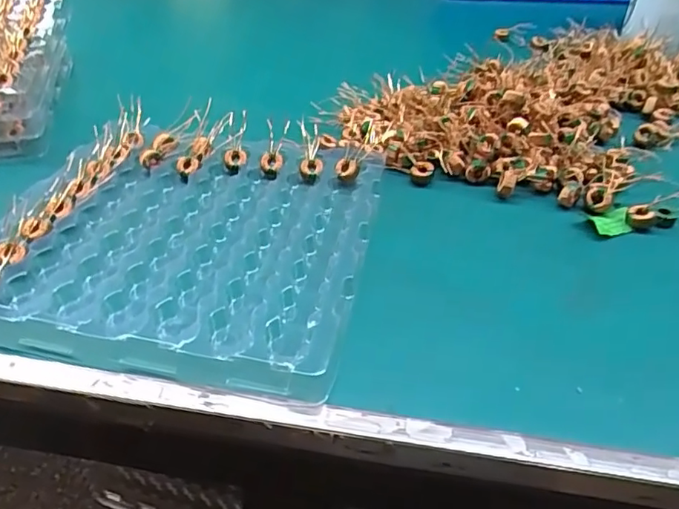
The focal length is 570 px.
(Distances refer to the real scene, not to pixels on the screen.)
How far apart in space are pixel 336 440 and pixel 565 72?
0.545 m

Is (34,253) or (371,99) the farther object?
(371,99)

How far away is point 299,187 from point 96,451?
272 millimetres

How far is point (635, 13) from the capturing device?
0.803 meters

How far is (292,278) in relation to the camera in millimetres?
394

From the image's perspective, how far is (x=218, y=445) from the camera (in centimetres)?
33.3

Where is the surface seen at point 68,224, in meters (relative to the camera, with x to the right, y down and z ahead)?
(-0.217, -0.024, 0.442)

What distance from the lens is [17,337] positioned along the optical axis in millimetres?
353

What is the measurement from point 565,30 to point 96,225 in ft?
2.150

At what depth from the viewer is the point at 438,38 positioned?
1.207m

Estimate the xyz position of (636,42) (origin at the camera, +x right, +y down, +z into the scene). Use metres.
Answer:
(0.335, -0.240, 0.673)

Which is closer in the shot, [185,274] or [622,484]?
[622,484]

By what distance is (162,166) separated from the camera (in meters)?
0.519

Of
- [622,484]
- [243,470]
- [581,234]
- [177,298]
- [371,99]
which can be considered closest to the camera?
[622,484]

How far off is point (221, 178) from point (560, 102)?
35.8 cm

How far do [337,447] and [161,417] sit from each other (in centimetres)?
10.3

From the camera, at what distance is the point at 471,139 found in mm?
549

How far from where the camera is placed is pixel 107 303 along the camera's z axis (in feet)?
1.214

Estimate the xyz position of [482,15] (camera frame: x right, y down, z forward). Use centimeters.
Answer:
(26.1, -43.8, 106.8)

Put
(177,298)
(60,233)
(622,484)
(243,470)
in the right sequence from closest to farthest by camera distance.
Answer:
1. (622,484)
2. (243,470)
3. (177,298)
4. (60,233)

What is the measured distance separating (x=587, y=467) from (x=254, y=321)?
209mm

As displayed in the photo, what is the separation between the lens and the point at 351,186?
517 mm

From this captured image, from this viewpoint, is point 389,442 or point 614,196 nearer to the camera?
point 389,442
